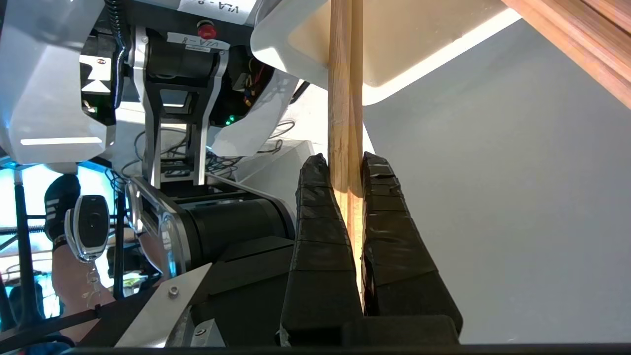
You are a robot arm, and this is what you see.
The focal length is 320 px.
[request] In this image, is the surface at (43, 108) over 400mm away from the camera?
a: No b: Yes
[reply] b
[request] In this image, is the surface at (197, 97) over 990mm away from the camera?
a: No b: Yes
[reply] a
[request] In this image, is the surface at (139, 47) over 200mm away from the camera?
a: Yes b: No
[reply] a
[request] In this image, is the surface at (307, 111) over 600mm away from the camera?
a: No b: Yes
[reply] b
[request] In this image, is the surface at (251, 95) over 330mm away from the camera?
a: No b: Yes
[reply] b
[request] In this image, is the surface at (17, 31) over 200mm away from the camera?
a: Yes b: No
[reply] a
